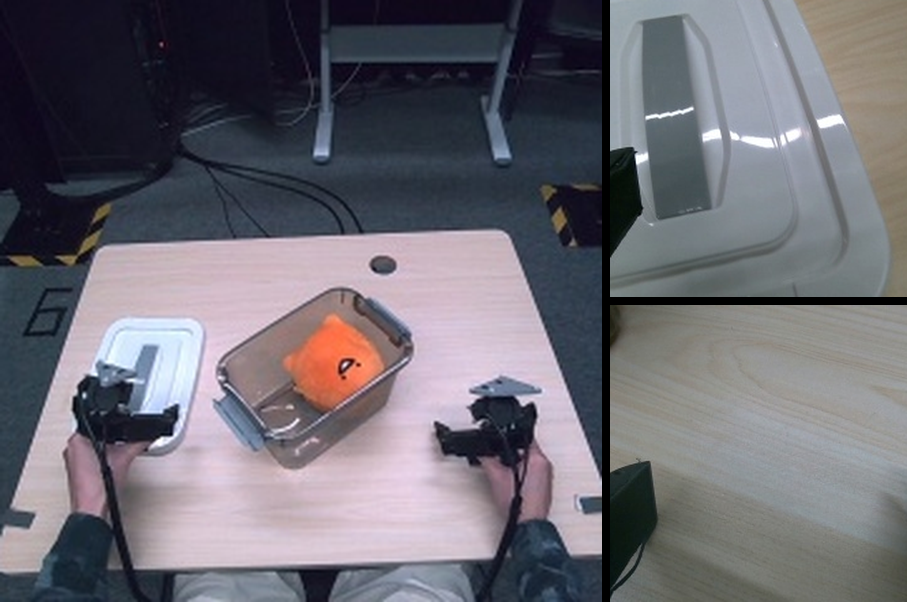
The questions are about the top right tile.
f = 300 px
So how far away from us is the white lid at (753, 184) in this picture in centimeters? -> 14.9 centimetres
does the spot at (868, 240) sit further than 5.2 centimetres away from the lens -> yes
Give the 3D distance separating the spot at (847, 52) and the white lid at (753, 184). Report lengths in centimeters. -> 10.6 centimetres
Which sits closer to the camera, the spot at (816, 105) or the spot at (847, 52), in this frame? -> the spot at (816, 105)
Using depth, how far is the spot at (888, 19) from the spot at (816, 105) in centimeters? -> 9.7 centimetres
Estimate the camera's range to the spot at (888, 19). Report lengths in centimeters. -> 20.0 centimetres
I want to know how far the spot at (887, 120) is from the spot at (674, 285). Report lengths in centimeters. -> 13.7 centimetres
